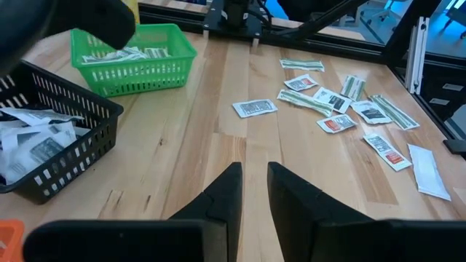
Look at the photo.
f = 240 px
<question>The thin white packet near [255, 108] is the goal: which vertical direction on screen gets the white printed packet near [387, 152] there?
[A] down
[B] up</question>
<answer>[B]</answer>
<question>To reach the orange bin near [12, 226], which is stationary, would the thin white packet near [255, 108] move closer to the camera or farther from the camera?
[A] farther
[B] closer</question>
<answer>[B]</answer>
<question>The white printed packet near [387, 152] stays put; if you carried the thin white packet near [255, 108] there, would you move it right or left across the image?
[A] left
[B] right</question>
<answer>[B]</answer>
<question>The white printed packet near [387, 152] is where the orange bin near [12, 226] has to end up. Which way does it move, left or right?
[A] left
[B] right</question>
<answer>[B]</answer>
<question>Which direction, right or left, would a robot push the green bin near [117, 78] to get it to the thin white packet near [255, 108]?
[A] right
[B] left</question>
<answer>[A]</answer>
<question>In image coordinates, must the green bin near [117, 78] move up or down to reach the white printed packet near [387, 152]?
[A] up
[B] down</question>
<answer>[B]</answer>
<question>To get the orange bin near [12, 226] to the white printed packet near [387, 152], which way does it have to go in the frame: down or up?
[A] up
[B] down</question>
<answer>[A]</answer>
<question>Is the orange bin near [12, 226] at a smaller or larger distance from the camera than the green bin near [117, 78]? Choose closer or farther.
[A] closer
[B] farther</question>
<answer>[A]</answer>
